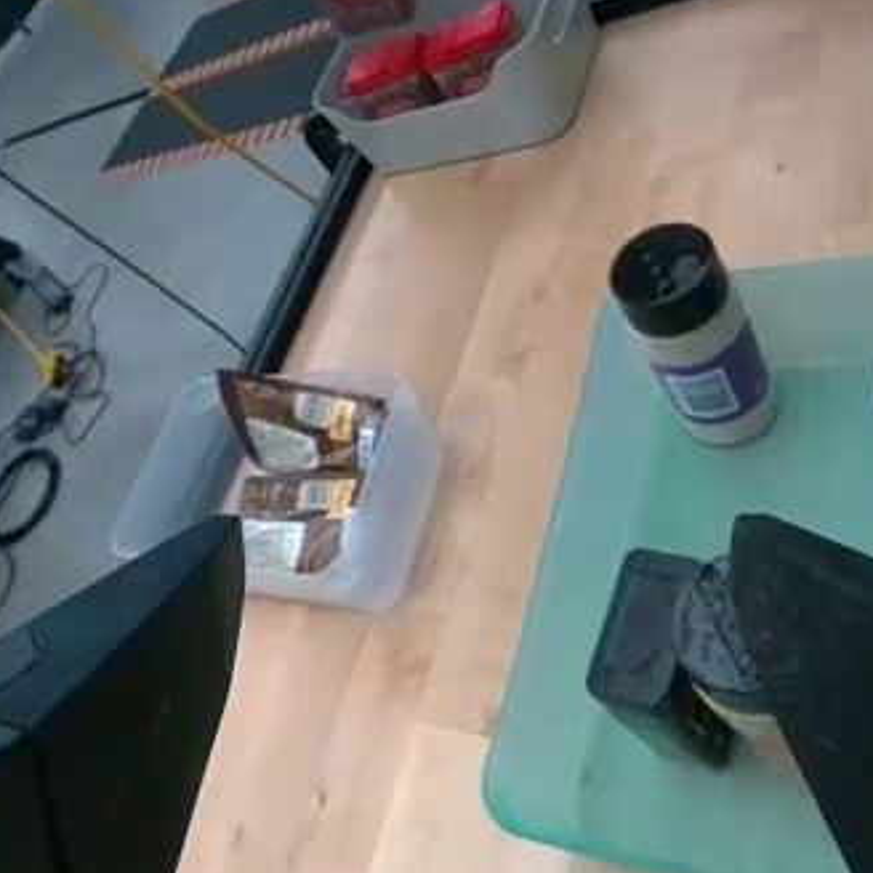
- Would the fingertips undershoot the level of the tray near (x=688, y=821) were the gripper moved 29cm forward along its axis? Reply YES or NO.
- NO
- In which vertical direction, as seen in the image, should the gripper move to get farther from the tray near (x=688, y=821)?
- up
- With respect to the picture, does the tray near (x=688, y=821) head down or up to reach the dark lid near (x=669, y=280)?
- up
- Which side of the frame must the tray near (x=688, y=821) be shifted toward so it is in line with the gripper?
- left
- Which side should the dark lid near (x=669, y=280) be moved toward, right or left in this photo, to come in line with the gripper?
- left
